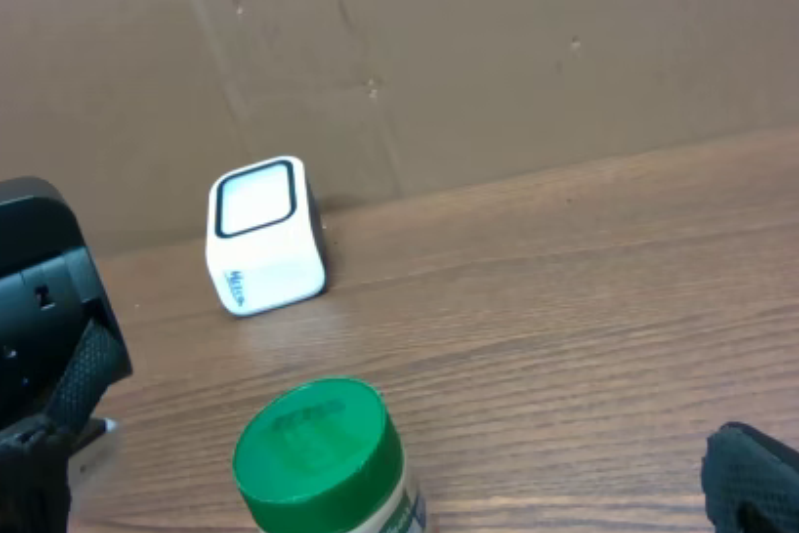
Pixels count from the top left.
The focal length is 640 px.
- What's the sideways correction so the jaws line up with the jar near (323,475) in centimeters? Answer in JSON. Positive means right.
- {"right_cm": -3.0}
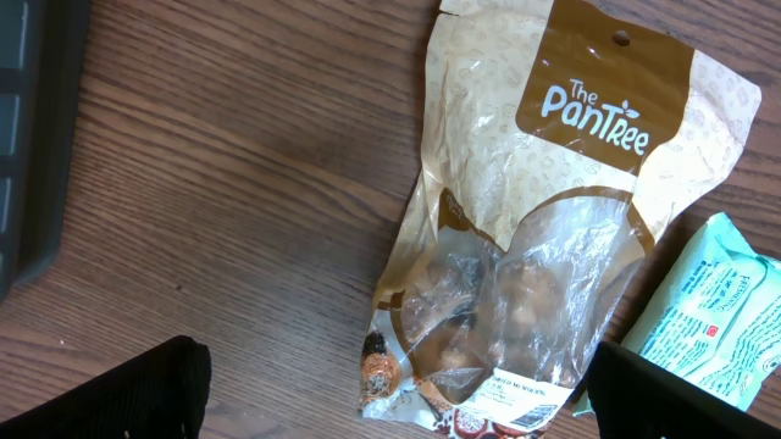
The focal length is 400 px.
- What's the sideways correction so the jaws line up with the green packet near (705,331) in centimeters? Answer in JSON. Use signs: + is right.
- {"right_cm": 15.2}
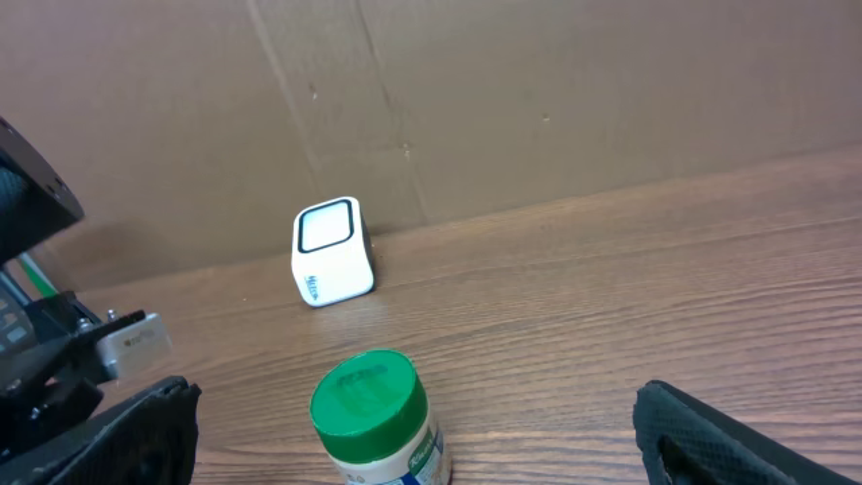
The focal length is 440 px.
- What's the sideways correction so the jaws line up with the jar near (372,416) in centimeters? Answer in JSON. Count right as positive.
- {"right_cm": -3.0}
